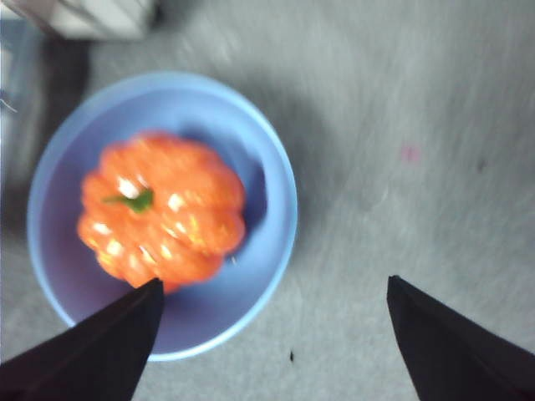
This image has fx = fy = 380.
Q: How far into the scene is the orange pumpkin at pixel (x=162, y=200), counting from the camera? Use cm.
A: ~17.5 centimeters
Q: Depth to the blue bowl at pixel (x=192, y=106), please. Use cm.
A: ~20.9 centimeters
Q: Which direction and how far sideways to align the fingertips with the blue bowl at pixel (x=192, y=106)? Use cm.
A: left 4.6 centimeters
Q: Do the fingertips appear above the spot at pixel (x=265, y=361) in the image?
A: yes
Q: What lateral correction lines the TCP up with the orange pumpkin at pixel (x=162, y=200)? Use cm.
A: left 5.3 centimeters
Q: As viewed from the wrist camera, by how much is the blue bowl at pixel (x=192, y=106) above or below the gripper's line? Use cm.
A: up 4.5 centimeters
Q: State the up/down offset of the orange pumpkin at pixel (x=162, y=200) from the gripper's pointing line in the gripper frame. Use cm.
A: up 0.8 centimeters
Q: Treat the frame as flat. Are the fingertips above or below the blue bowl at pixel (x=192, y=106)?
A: below
